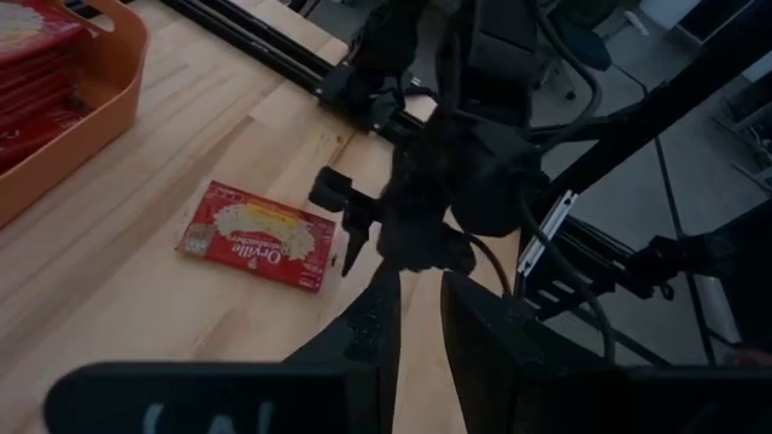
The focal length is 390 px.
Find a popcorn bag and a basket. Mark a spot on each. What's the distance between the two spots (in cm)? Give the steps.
Popcorn bag: at (245, 230), depth ~ 46.3 cm
Basket: at (109, 53), depth ~ 44.8 cm
Difference across the image ~ 25.7 cm
Depth difference = 46.3 - 44.8 = 1.5 cm
Total distance = sqrt(difference across the image**2 + depth difference**2) = sqrt(25.7**2 + 1.5**2) = 25.7 cm
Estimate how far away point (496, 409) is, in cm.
6.7
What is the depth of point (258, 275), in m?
0.44
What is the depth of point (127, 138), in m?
0.46
